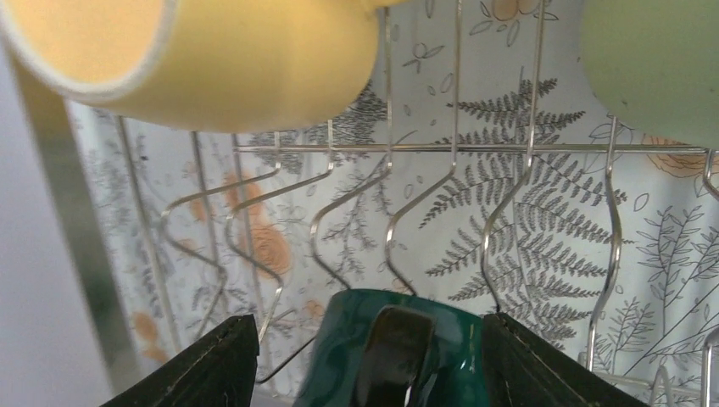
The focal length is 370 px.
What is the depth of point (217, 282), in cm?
27.1
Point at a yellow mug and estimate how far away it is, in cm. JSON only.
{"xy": [205, 65], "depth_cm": 8.3}
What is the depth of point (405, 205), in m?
0.206
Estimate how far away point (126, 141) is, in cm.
26.0
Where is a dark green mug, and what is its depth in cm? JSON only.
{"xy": [398, 345], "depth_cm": 9.4}
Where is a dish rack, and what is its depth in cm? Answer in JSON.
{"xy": [527, 148], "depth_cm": 17.8}
